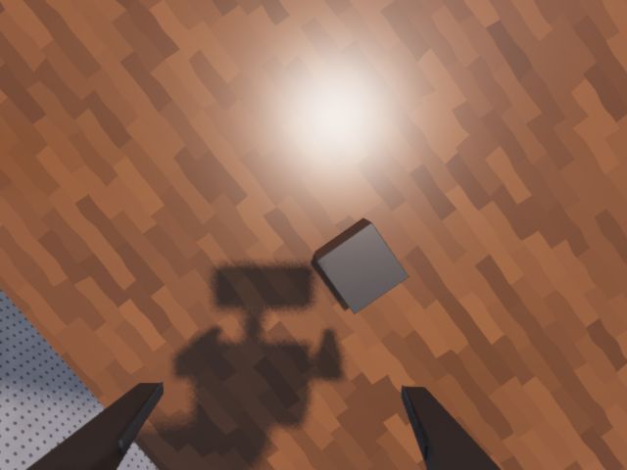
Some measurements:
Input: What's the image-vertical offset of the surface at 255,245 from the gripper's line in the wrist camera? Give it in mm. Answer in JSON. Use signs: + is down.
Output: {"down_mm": -4}
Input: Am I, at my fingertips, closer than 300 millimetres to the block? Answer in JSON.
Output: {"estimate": true}
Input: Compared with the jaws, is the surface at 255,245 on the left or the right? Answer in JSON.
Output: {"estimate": "left"}
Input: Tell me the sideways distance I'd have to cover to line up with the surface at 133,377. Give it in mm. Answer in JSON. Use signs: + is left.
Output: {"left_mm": 143}
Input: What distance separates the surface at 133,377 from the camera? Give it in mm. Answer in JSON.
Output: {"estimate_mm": 371}
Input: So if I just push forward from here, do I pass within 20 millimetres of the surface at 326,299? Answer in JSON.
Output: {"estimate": false}
